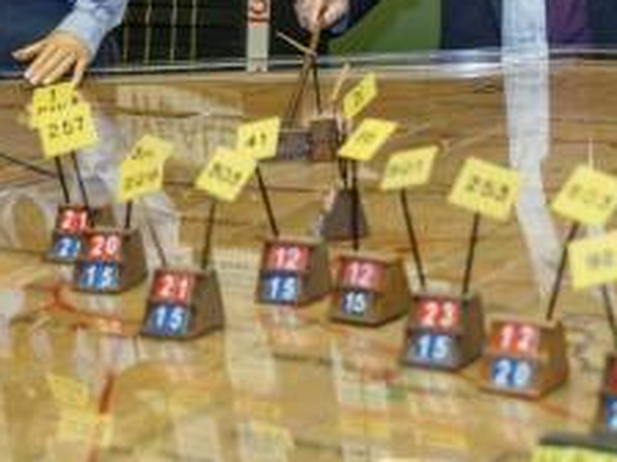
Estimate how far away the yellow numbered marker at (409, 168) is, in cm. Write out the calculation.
Opposite edges: (381, 189), (436, 146)
Actual span across the view ~ 4.5 cm
Apparent span = sqrt((436 - 381)**2 + (189 - 146)**2) = 70 px
Focal length ~ 1610 px
Depth = focal length * actual span / apparent span = 1610 * 4.5 / 70 = 103.5 cm
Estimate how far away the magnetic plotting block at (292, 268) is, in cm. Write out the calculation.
Opposite edges: (257, 273), (329, 273)
Actual span across the view ~ 4.5 cm
Apparent span = 329 - 257 = 72 px
Depth = focal length * actual span / apparent span = 1610 * 4.5 / 72 = 100.6 cm
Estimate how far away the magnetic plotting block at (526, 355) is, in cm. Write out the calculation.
Opposite edges: (484, 360), (569, 360)
Actual span across the view ~ 4.3 cm
Apparent span = 569 - 484 = 85 px
Depth = focal length * actual span / apparent span = 1610 * 4.3 / 85 = 81.4 cm
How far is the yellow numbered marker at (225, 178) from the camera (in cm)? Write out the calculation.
Opposite edges: (242, 151), (213, 199)
Actual span across the view ~ 3.8 cm
Apparent span = sqrt((242 - 213)**2 + (199 - 151)**2) = 56 px
Depth = focal length * actual span / apparent span = 1610 * 3.8 / 56 = 109.2 cm
